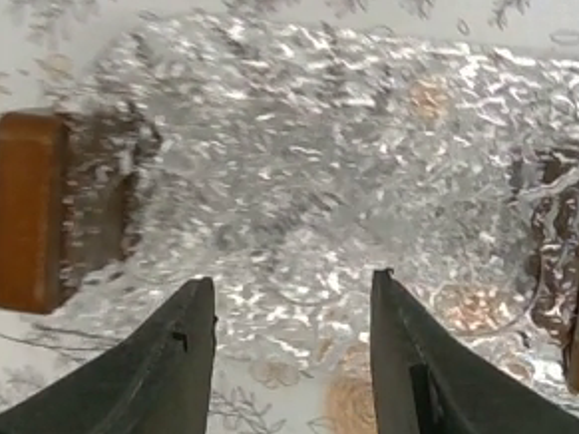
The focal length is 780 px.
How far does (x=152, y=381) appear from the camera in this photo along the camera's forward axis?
0.311 feet

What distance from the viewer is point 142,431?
3.23 inches

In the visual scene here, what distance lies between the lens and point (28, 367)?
0.33 metres

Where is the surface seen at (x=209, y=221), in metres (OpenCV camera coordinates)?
(-0.031, 0.002, 0.304)

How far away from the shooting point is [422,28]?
0.921 ft

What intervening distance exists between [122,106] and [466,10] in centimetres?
13.4

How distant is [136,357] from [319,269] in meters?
0.20

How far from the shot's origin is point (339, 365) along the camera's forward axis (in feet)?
1.01

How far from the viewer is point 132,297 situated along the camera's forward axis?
1.034 feet

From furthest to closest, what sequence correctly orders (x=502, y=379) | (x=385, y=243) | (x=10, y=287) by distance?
(x=385, y=243), (x=10, y=287), (x=502, y=379)

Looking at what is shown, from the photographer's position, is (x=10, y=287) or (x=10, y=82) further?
(x=10, y=82)

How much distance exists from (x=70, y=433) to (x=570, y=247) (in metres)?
0.17

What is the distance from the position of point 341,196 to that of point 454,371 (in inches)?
7.85

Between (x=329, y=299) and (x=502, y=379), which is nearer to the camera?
(x=502, y=379)

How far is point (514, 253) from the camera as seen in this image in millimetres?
290

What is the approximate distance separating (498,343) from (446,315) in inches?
0.88

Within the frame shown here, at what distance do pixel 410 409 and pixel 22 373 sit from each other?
271mm

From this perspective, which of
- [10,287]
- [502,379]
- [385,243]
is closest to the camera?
[502,379]

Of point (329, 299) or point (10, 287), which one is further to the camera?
point (329, 299)

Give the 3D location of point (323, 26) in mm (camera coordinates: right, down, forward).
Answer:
(12, -70, 285)

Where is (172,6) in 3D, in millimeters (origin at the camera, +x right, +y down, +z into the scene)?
(-44, -79, 292)

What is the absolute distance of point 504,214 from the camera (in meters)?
0.29

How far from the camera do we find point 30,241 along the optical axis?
0.23 metres
